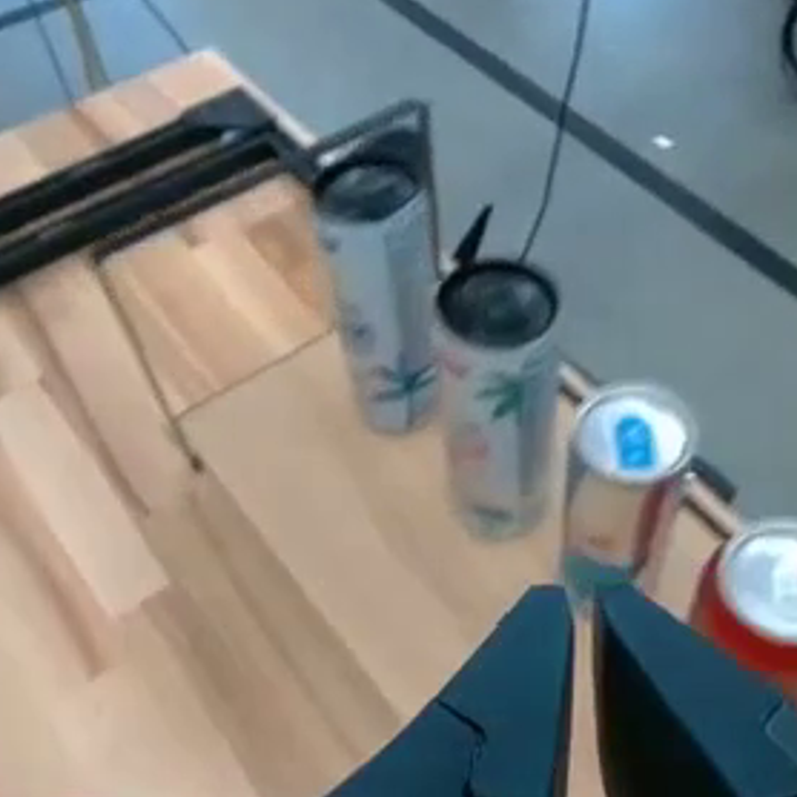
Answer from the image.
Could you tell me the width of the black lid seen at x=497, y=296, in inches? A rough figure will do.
2
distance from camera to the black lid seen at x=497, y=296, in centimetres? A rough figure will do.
41
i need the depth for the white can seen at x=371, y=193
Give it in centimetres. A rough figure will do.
45
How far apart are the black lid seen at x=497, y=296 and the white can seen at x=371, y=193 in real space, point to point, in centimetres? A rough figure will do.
9
